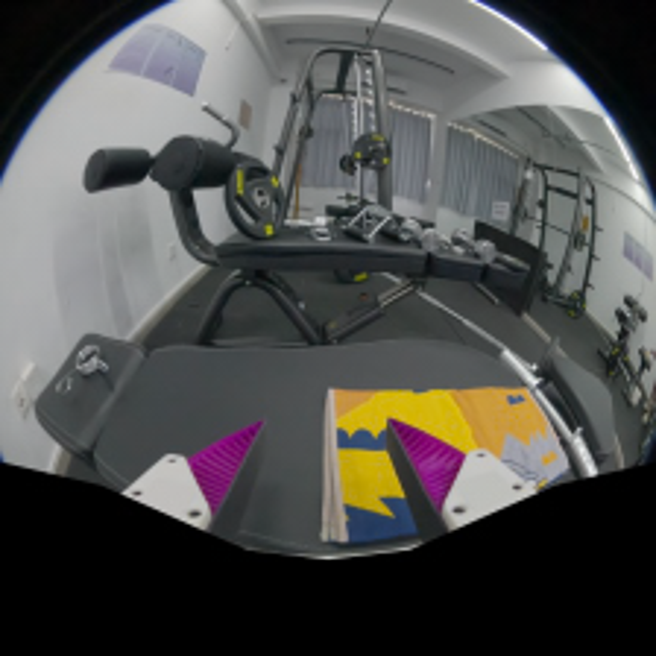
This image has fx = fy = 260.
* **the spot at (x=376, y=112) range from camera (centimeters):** 154
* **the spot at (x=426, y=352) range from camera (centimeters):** 41
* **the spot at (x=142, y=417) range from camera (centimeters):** 24
